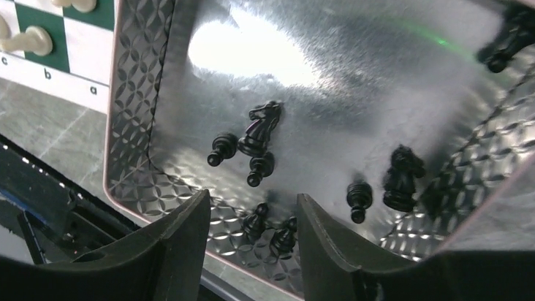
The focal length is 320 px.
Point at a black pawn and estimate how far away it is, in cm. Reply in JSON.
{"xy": [224, 142], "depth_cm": 19.9}
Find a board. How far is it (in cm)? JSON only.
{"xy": [67, 73], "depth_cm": 21.5}
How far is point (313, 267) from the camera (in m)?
0.095
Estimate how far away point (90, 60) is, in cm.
20.5
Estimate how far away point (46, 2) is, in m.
0.194
